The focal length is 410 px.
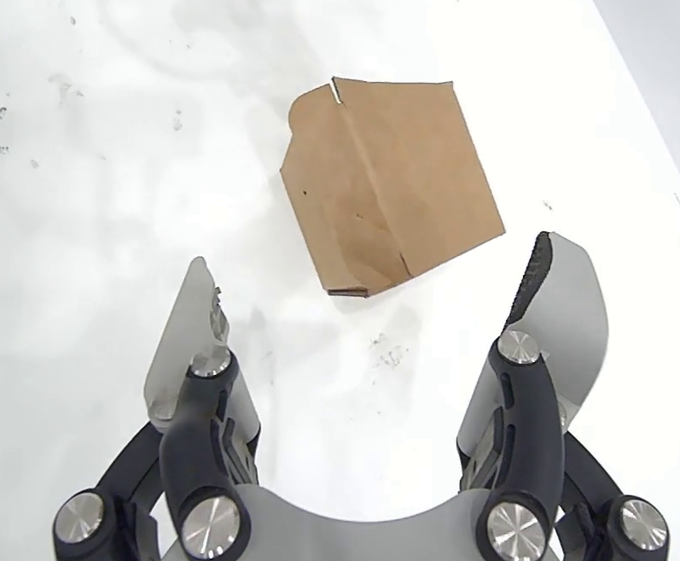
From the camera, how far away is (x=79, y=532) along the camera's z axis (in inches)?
2.97

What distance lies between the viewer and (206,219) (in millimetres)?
249

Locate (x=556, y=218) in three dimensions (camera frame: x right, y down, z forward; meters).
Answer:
(0.165, -0.047, 0.299)

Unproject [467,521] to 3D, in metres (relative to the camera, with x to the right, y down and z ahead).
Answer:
(0.019, 0.036, 0.062)

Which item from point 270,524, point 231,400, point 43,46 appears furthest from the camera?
point 43,46

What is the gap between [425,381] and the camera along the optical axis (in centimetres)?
27.4

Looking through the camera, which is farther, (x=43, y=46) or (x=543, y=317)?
(x=43, y=46)

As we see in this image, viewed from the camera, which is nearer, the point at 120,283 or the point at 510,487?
the point at 510,487

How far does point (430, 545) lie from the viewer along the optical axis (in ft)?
0.194

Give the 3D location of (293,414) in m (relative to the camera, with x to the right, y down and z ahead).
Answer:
(-0.030, 0.080, 0.256)

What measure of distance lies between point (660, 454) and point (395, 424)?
0.239m

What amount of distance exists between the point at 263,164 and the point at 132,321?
0.116 metres

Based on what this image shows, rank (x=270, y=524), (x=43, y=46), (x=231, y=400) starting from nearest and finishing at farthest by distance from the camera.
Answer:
(x=270, y=524) → (x=231, y=400) → (x=43, y=46)

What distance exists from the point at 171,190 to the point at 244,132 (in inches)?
2.17

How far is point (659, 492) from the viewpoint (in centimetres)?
31.1

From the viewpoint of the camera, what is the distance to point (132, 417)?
238 millimetres

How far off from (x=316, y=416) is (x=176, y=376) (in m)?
0.177

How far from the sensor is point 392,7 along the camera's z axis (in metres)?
0.277

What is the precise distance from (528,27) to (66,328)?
1.253 feet

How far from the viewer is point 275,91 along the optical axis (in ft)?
0.853

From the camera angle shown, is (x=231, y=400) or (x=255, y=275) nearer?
(x=231, y=400)

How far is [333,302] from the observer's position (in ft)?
0.864

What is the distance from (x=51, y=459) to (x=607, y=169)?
0.423 m
